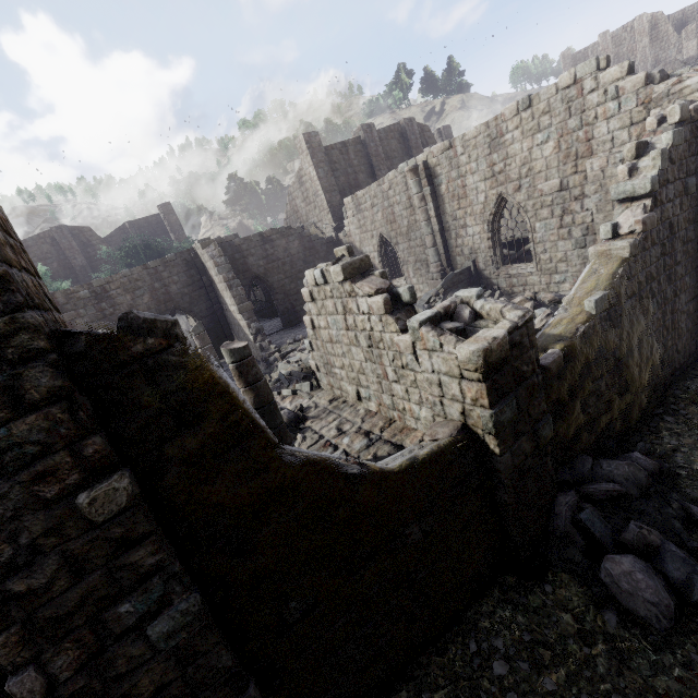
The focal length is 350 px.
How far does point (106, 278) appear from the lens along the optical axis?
1912 cm

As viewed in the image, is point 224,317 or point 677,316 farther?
point 224,317

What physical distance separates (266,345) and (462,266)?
34.2ft

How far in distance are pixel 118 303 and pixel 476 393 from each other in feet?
68.2

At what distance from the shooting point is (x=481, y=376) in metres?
5.04

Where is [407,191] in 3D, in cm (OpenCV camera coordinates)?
(302, -815, 1805)

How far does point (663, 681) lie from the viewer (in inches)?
174

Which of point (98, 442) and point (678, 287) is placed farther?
point (678, 287)

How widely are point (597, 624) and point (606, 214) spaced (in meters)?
11.5

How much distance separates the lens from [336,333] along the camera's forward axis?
363 inches

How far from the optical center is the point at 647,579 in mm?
5188

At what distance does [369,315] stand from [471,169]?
35.8ft

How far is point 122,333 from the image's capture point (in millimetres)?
3432

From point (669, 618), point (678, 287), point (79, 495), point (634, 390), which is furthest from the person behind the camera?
point (678, 287)

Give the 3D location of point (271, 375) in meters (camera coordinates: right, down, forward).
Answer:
(-3.21, 1.10, 14.36)

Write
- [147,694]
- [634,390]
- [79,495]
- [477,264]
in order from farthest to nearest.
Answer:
[477,264], [634,390], [147,694], [79,495]

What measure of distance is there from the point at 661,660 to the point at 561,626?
1.14m

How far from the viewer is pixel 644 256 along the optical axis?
8.13m

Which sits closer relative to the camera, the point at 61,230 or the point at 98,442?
the point at 98,442

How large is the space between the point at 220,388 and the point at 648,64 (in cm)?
7920

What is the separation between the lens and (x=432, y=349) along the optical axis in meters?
5.68

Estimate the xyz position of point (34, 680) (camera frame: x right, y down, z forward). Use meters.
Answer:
(-2.50, 2.63, 2.77)

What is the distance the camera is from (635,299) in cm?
809
